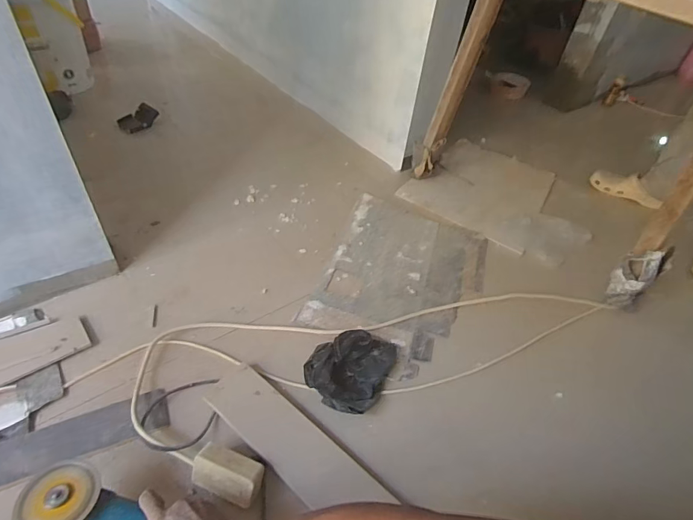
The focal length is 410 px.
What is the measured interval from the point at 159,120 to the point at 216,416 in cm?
113.5

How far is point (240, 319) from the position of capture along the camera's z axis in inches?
35.10

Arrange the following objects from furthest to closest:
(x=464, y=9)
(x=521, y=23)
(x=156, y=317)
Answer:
1. (x=521, y=23)
2. (x=464, y=9)
3. (x=156, y=317)

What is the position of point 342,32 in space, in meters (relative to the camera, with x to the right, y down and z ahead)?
(-0.014, -0.725, 1.296)

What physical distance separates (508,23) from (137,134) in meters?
1.965

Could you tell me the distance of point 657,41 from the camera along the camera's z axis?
1.781 metres

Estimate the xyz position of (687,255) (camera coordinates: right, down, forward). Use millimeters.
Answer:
(993, -14, 1220)

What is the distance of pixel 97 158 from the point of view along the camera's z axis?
1.200 metres

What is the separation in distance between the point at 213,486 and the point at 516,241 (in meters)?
0.951

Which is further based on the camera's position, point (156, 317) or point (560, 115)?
point (560, 115)

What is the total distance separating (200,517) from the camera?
50.5cm

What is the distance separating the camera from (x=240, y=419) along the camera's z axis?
71.8 centimetres

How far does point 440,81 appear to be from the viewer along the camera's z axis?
3.794 feet

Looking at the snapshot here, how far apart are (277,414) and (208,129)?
1038mm

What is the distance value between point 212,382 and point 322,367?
0.208 m

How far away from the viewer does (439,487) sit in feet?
2.299

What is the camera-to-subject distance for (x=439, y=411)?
801mm

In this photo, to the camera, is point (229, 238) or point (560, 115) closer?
point (229, 238)

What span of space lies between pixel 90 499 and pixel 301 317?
476 mm

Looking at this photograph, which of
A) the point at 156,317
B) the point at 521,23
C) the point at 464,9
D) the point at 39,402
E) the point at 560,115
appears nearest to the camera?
the point at 39,402

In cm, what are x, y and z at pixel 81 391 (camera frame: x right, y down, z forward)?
(-48.6, 24.2, 73.7)

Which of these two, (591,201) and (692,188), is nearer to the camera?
(692,188)

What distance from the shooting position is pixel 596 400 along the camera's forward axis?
0.848 meters
